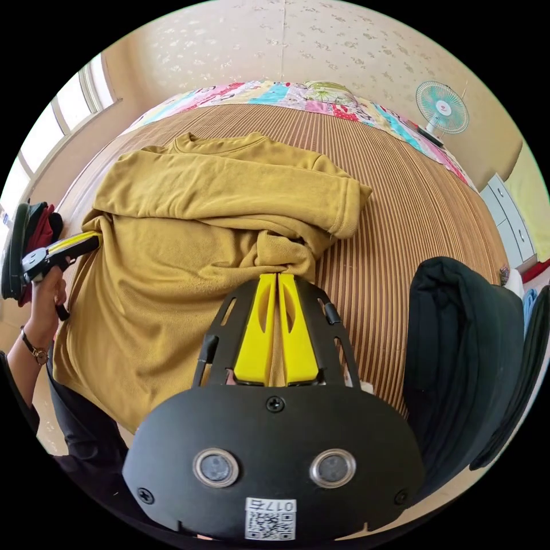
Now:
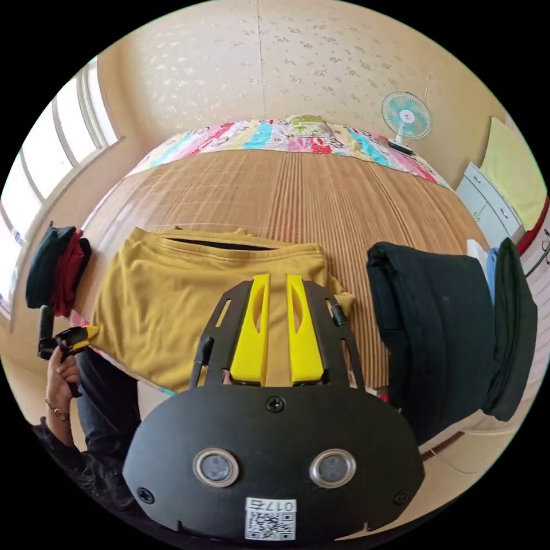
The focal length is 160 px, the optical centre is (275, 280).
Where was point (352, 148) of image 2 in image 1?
[381, 123]
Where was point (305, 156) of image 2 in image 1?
[326, 118]
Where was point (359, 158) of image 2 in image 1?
[390, 134]
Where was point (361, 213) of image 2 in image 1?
[399, 197]
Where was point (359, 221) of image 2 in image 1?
[396, 208]
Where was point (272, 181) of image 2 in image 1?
[280, 137]
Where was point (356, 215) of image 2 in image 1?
[392, 198]
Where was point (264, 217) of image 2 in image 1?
hidden
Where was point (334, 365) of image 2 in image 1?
on the gripper
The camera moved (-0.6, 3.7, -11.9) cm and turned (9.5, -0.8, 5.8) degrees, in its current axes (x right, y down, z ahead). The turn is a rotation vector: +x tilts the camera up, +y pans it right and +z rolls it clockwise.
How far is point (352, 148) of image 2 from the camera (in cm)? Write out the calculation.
Same point in image 1: (381, 123)
Lens distortion: too large to triangulate
Estimated depth ≈ 63.4 cm
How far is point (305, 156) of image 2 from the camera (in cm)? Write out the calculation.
Same point in image 1: (326, 118)
Lens distortion: too large to triangulate
Estimated depth ≈ 54.0 cm
